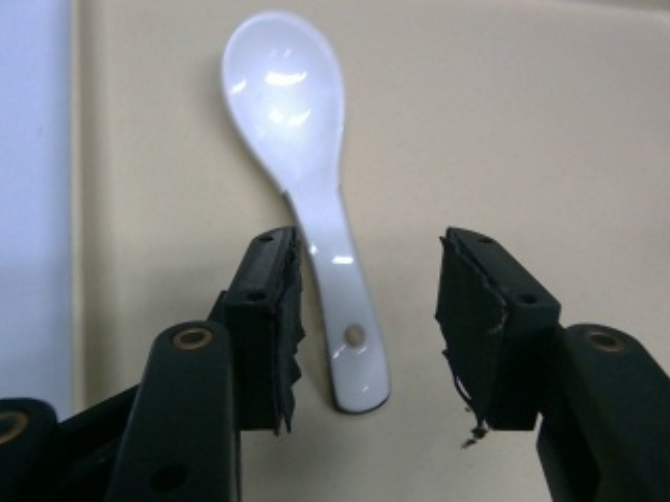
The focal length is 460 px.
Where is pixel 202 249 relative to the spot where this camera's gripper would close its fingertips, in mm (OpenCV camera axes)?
(-49, -8, 28)

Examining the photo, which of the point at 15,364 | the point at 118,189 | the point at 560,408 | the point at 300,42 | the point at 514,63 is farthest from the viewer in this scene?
the point at 514,63

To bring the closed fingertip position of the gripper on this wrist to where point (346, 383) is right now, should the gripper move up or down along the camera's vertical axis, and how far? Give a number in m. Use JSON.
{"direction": "down", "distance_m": 0.031}

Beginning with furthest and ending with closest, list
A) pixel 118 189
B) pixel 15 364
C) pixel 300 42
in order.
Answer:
pixel 300 42, pixel 118 189, pixel 15 364

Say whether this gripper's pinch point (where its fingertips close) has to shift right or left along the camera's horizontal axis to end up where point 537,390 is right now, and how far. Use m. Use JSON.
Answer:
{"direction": "right", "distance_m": 0.026}

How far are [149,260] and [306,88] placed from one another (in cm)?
8.3

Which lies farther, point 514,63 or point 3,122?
point 514,63

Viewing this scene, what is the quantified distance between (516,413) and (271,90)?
13.1 centimetres

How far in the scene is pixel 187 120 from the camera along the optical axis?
163mm

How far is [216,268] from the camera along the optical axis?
0.458ft

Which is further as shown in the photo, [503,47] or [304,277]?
[503,47]

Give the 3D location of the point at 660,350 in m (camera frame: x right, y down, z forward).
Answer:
(0.123, 0.038, 0.173)

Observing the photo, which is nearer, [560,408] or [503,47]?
[560,408]

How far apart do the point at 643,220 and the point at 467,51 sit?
0.116 m

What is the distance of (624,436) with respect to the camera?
0.053m

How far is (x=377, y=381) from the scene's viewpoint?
135 mm

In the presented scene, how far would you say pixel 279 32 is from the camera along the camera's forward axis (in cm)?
16.3

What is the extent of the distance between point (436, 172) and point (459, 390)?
3.40 inches

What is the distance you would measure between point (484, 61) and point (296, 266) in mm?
186

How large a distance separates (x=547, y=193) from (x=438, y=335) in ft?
0.298

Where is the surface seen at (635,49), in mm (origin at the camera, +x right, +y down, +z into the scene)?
(184, -124, 278)

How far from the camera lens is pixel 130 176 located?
5.77 inches

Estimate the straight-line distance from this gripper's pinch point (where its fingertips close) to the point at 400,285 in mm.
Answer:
44

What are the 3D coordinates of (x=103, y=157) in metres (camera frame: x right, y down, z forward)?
(-0.075, -0.030, 0.146)

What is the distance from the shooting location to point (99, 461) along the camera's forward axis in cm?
6.1

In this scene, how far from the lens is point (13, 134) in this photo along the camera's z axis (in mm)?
144

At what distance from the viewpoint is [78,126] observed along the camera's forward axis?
0.137 m
